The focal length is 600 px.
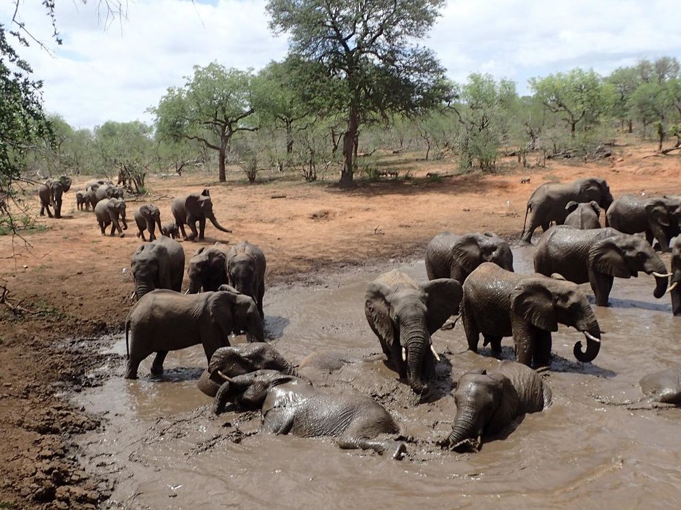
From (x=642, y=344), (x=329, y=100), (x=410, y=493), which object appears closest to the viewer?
(x=410, y=493)

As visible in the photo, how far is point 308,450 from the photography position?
5887 millimetres

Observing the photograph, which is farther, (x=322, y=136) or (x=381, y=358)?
(x=322, y=136)

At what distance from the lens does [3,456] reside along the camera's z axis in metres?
5.73

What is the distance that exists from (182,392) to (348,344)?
8.83ft

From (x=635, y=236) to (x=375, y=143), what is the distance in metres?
44.4

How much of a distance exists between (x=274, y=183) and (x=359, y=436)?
2627 centimetres

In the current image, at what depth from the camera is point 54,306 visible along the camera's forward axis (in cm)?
1135

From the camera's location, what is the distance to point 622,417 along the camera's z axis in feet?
20.4

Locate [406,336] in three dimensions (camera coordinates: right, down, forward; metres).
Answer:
(0.76, 0.94, 6.93)

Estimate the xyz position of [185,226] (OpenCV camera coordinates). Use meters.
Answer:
(-5.60, -1.05, 21.86)

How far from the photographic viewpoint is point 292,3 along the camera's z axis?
2969 cm

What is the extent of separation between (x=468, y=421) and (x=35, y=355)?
21.9ft

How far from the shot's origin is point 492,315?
7953mm

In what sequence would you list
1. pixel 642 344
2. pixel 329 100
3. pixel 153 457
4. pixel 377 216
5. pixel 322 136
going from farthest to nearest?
pixel 322 136
pixel 329 100
pixel 377 216
pixel 642 344
pixel 153 457

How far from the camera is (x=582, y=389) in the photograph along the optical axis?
6.99 meters

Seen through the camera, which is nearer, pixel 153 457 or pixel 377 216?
pixel 153 457

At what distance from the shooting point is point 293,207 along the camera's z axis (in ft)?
78.7

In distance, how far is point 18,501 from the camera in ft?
16.4

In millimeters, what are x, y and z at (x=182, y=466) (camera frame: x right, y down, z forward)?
(-1520, 2039, 5832)

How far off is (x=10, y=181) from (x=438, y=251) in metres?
6.69

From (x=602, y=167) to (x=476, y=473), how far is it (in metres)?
29.7

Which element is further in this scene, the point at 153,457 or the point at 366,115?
the point at 366,115
